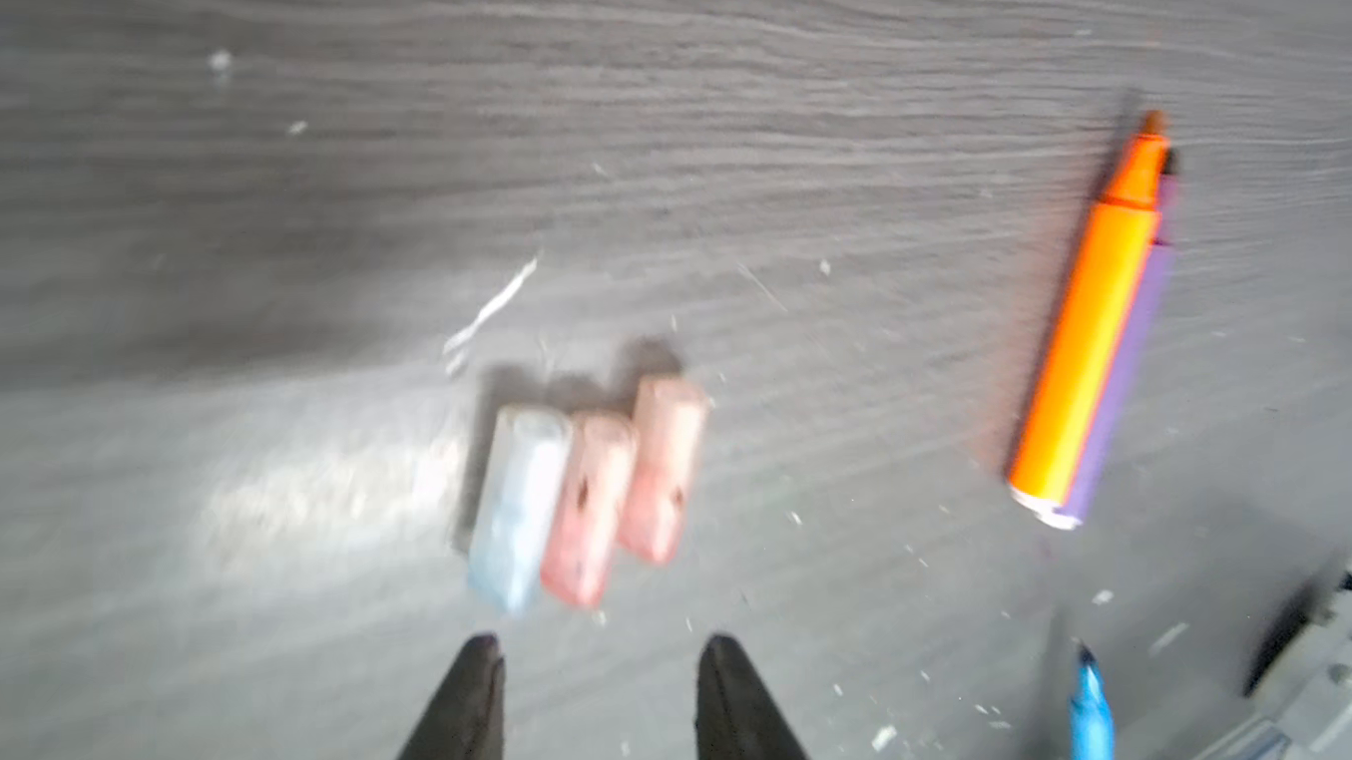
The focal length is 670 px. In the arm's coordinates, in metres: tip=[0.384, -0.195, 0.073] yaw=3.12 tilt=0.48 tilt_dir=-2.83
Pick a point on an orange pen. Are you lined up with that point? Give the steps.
Orange pen: at (1121, 231)
Going straight down, the gripper lands at: (491, 512)
Gap right in the image ≈ 0.189 m
Gap up in the image ≈ 0.035 m
Image right, in the arm's axes = (cos(yaw), sin(yaw)) = (cos(3.12), sin(3.12)) = (-1.000, 0.022)
Image up, in the arm's axes = (-sin(yaw), cos(yaw)) = (-0.022, -1.000)
Move = gap right × image right + gap up × image up = 0.189 × (-1.000, 0.022) + 0.035 × (-0.022, -1.000) = (-0.190, -0.031) m
New position = tip + move = (0.384, -0.195) + (-0.190, -0.031) = (0.194, -0.226) m
Length of the move = √((-0.190)² + (-0.031)²) = 0.193 m
Lined up (within 0.02 m)? 0.193 ≥ 0.02, so no
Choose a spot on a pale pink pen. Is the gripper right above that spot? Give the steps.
Pale pink pen: at (575, 568)
Going straight down, the gripper lands at: (491, 512)
Gap right in the image ≈ 0.016 m
Gap up in the image ≈ -0.016 m
Image right, in the arm's axes = (cos(yaw), sin(yaw)) = (cos(3.12), sin(3.12)) = (-1.000, 0.022)
Image up, in the arm's axes = (-sin(yaw), cos(yaw)) = (-0.022, -1.000)
Move = gap right × image right + gap up × image up = 0.016 × (-1.000, 0.022) + (-0.016) × (-0.022, -1.000) = (-0.016, 0.016) m
New position = tip + move = (0.384, -0.195) + (-0.016, 0.016) = (0.368, -0.179) m
Length of the move = √((-0.016)² + 0.016²) = 0.023 m
Lined up (within 0.02 m)? 0.023 ≥ 0.02, so no
